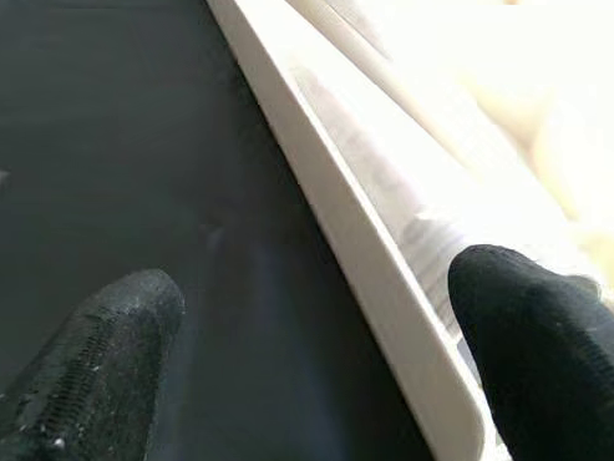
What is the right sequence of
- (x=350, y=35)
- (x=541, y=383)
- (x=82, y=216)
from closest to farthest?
(x=541, y=383) < (x=82, y=216) < (x=350, y=35)

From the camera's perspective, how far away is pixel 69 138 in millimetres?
238

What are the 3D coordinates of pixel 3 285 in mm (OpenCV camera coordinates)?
(-106, 19, 173)

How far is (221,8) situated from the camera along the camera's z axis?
1.066 feet

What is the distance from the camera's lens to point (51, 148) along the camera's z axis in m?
0.23

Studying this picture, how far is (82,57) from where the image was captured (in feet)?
0.98

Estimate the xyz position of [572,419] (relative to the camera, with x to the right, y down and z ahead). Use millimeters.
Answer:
(34, 24, 67)

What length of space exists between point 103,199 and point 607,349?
19.2cm

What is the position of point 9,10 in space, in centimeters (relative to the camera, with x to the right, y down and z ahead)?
(-20.9, -15.5, 34.4)

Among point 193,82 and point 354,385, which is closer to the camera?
point 354,385

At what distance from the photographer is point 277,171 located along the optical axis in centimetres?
23.6

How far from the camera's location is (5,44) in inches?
12.06

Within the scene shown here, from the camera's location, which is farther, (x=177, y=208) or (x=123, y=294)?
(x=177, y=208)

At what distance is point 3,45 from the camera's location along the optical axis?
0.30 meters

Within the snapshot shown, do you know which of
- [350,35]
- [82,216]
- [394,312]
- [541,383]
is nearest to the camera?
[541,383]

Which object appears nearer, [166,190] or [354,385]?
[354,385]

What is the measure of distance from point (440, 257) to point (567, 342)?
0.249ft

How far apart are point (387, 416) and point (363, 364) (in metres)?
0.02

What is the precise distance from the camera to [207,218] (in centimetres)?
20.9

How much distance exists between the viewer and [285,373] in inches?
6.41

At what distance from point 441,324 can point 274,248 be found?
0.270ft

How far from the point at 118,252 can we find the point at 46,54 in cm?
18.0
